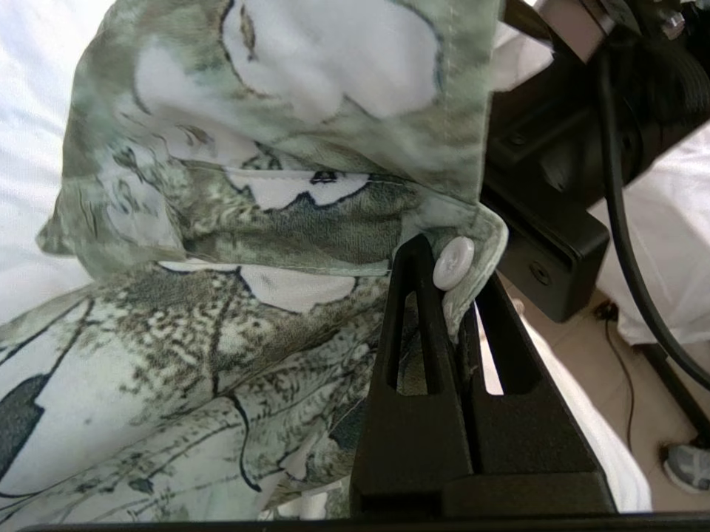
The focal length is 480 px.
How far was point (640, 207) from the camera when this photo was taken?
90.7cm

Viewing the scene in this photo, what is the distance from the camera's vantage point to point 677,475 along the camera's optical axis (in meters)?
1.179

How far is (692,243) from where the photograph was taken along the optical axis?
85.2 centimetres

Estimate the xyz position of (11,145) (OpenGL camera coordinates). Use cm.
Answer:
(-31.1, 10.9, -46.2)

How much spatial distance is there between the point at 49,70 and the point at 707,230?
40.24 inches

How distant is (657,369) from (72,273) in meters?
1.478

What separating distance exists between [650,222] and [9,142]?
3.281 feet

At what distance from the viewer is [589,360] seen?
4.280 feet

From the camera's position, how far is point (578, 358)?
51.22 inches

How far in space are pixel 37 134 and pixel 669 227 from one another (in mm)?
991

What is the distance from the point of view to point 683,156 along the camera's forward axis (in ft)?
2.791

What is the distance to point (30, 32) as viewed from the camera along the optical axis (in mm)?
516

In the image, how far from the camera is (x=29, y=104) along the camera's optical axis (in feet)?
1.588

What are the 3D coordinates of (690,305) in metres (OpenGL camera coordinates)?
(0.676, -0.080, -0.907)

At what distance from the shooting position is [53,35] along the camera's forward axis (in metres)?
0.523

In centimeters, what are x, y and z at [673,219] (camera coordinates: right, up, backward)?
(60.7, 8.9, -86.3)

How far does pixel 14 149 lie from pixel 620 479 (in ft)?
2.225
